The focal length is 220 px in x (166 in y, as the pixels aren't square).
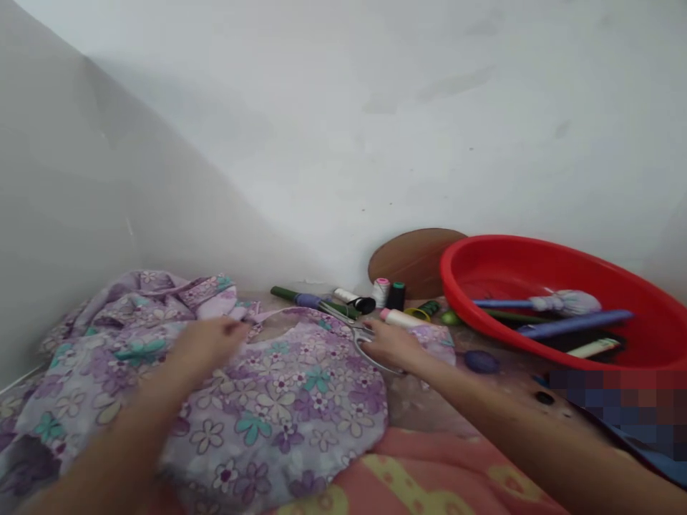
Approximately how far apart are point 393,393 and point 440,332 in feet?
0.55

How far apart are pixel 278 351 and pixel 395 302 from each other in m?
0.33

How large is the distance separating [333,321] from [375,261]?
239 mm

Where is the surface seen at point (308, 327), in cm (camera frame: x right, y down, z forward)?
(-8.5, 22.2, 52.7)

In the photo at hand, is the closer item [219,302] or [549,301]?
[219,302]

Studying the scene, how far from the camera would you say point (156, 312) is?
35.5cm

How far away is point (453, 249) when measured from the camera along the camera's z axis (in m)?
0.55

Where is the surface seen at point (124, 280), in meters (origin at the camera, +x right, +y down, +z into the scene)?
(-0.507, 0.071, 0.427)

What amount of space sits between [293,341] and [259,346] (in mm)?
73

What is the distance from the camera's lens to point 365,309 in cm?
63.4

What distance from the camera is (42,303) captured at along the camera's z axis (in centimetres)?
56.1

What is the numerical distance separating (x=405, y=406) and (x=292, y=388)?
0.585 ft

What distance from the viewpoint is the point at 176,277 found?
524 mm

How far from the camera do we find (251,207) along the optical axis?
59.2 cm

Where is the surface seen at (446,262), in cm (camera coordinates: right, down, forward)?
(20.7, 1.5, 52.8)

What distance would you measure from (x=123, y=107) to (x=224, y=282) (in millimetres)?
619

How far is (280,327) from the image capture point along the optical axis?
520 millimetres

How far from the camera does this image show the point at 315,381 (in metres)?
0.36

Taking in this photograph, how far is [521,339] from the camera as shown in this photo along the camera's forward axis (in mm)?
427
